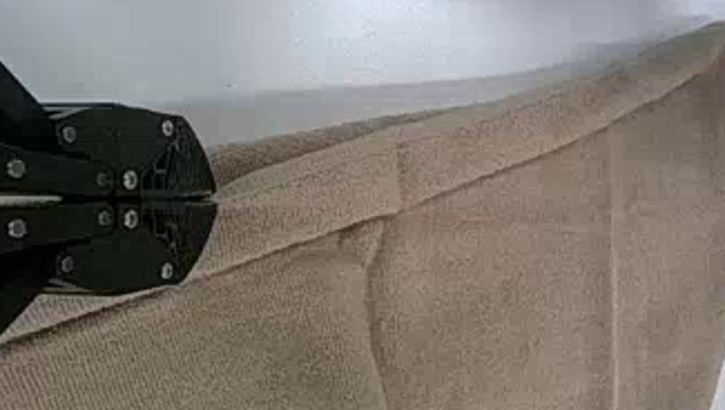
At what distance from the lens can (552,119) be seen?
0.311 meters

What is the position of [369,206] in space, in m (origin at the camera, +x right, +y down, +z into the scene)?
(0.004, 0.001, 0.265)

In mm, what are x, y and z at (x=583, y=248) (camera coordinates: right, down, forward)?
(156, 31, 337)

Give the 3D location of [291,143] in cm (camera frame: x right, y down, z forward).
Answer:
(-3.7, -3.2, 25.2)

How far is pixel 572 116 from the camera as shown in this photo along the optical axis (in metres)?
0.317

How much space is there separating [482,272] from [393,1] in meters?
0.173

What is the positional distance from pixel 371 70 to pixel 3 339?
8.41 inches

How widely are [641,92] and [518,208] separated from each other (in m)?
0.134

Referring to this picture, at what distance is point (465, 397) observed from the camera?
303 millimetres

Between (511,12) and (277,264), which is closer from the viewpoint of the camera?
(277,264)

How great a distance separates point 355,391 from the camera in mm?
271

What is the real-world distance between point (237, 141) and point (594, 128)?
23.9 cm

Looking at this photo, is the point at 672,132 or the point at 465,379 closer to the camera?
the point at 465,379

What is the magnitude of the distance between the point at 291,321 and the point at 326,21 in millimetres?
161

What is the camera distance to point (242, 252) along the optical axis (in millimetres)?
239

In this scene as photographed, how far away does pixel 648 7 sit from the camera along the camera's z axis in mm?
360

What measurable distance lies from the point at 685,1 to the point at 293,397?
418 millimetres

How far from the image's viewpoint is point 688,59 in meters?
0.361

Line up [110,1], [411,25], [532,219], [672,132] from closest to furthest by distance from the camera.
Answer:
[110,1], [411,25], [532,219], [672,132]

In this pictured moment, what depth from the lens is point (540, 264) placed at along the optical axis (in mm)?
324

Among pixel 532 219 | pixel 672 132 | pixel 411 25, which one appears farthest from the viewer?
pixel 672 132

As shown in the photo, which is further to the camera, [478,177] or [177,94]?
[478,177]

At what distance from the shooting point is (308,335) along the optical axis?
0.258m
